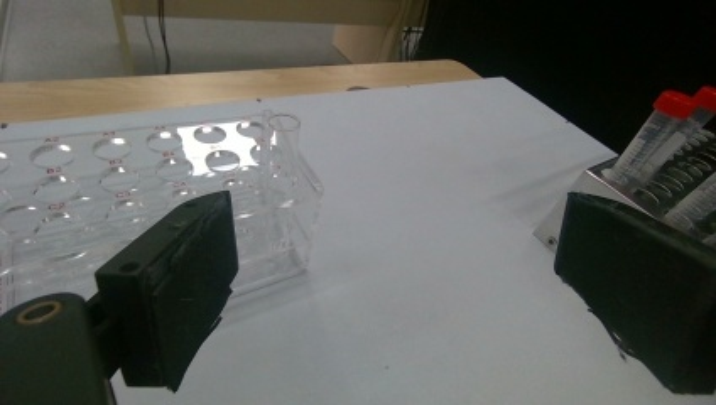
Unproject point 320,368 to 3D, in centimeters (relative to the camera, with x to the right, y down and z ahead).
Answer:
(-2.0, 9.0, 19.8)

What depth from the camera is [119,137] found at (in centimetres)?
18.9

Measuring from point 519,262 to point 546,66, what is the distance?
0.982 meters

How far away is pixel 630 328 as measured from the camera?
0.075 meters

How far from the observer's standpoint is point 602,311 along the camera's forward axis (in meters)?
0.082

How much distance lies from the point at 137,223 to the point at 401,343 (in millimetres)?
155

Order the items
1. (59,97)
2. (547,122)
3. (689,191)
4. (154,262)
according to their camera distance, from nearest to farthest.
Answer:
(154,262) → (689,191) → (59,97) → (547,122)

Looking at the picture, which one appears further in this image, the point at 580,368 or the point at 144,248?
the point at 580,368

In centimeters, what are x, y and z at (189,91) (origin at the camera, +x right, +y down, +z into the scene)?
(-18.2, -12.0, 39.5)

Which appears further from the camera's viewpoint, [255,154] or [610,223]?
[255,154]

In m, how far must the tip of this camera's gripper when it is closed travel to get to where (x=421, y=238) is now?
0.177

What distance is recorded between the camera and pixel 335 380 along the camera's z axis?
0.195 metres

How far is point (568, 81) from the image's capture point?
1005 millimetres

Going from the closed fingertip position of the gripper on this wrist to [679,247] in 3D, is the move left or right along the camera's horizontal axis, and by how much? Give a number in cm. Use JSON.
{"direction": "right", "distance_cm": 4.8}

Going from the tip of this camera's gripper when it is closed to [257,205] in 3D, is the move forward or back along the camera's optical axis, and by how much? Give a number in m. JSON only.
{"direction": "forward", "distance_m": 0.067}

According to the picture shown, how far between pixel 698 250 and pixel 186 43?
2.243m

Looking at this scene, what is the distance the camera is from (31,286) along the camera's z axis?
0.156 m

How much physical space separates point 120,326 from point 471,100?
492mm

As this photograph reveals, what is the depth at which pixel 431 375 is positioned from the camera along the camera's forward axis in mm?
209

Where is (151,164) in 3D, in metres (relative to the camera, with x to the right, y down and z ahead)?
(-0.103, -0.019, 0.181)

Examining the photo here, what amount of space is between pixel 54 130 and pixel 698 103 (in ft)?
1.592

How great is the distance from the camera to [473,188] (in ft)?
1.143

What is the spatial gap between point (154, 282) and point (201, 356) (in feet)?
0.496

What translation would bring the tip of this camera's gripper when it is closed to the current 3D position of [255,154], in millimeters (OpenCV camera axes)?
(-66, -34, 90)

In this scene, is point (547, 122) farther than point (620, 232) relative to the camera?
Yes

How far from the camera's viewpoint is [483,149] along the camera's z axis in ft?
1.323

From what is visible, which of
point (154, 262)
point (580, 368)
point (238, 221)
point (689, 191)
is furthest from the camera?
point (689, 191)
